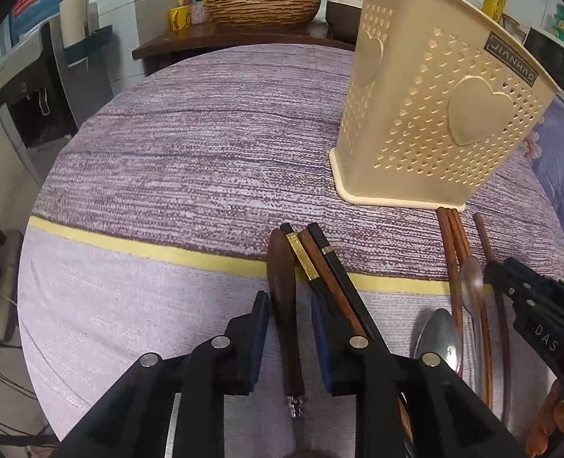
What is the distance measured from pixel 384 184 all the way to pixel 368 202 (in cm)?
2.0

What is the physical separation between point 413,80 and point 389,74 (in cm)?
1.2

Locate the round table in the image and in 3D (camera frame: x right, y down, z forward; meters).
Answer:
[172, 150], at (-0.099, -0.071, 0.191)

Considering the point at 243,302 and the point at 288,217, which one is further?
the point at 288,217

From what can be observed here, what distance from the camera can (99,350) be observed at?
9.9 centimetres

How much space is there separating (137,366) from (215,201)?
0.122m

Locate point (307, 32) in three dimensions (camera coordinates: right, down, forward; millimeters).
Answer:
(68, -582, 530)

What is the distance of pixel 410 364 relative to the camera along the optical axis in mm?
62

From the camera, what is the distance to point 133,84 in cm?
63.2

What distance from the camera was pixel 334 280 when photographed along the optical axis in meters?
0.131

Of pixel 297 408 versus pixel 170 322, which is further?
pixel 170 322

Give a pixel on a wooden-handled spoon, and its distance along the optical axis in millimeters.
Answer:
[284, 298], 119 millimeters

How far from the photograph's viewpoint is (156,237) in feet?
0.473

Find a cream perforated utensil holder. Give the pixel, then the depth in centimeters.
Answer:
[430,104], 9.5 centimeters

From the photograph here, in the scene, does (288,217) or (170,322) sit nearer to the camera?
(170,322)

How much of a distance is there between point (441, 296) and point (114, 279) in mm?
219

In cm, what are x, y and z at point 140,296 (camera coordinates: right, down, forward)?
(-8.5, 4.0, 12.2)

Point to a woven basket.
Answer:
[261,8]

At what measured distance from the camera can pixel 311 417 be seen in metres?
0.094

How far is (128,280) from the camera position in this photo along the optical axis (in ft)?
0.415

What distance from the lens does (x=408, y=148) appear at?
0.128 meters
